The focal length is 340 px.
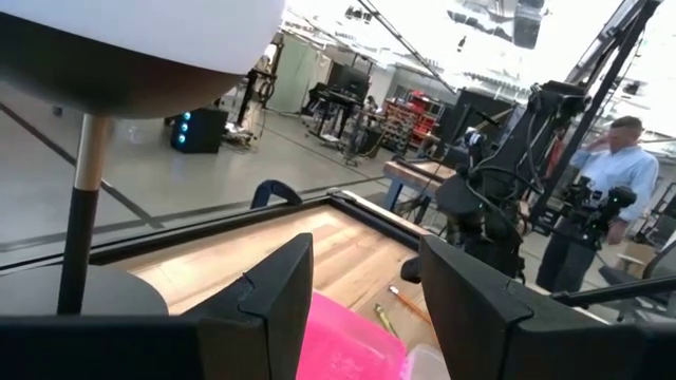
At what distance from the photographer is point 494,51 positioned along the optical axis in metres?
4.81

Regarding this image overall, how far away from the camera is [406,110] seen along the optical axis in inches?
204.06

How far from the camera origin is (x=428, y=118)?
507.7cm

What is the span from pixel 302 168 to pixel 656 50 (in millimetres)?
4211

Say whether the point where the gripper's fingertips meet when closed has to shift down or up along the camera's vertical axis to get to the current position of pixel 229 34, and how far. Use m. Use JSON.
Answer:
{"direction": "up", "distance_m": 0.111}

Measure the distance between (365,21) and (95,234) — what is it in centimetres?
488.6

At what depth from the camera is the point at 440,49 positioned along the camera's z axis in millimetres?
5097

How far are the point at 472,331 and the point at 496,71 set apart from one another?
18.187 ft

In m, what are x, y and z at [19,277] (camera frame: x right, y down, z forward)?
(-0.288, 0.076, 0.305)

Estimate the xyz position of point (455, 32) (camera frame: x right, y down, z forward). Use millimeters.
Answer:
(1682, -2342, 4954)

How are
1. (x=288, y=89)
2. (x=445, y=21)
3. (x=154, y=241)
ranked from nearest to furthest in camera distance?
1. (x=154, y=241)
2. (x=445, y=21)
3. (x=288, y=89)

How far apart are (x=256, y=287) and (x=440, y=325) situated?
0.05 m

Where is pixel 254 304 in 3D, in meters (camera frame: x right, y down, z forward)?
(-0.016, 0.020, 0.062)

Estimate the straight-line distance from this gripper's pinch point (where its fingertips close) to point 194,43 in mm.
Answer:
153

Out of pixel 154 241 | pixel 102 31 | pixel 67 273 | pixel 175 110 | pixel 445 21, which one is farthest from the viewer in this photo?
pixel 445 21

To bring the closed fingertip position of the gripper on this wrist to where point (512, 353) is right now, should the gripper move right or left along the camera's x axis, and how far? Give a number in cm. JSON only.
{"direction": "right", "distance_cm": 2.1}

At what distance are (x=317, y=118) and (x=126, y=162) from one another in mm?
3338

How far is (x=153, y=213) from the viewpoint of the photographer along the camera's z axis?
2.24 meters

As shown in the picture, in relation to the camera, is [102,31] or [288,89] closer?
[102,31]

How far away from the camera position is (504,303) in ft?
0.21

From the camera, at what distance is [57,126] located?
3.02m

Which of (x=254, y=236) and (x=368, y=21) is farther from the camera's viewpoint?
(x=368, y=21)

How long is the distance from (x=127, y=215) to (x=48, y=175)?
624 mm

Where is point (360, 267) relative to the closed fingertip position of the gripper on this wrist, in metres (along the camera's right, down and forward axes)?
(0.026, 0.115, 0.503)

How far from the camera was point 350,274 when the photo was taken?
1.884 feet

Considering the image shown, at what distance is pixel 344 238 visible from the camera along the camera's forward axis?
71.1 centimetres

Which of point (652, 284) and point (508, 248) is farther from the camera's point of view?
point (652, 284)
